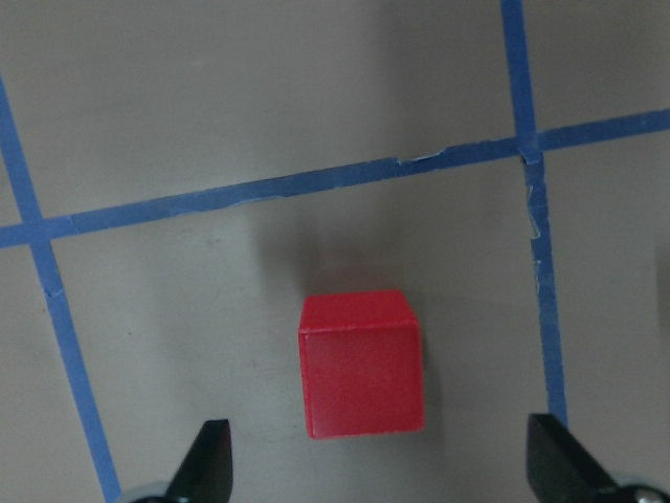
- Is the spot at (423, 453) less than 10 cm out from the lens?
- no
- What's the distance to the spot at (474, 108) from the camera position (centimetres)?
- 18.5 cm
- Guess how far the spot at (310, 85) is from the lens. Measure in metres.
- 0.181 m
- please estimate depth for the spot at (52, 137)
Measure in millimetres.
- 184 mm
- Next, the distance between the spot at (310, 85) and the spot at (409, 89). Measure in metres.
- 0.037 m
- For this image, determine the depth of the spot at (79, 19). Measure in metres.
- 0.175 m
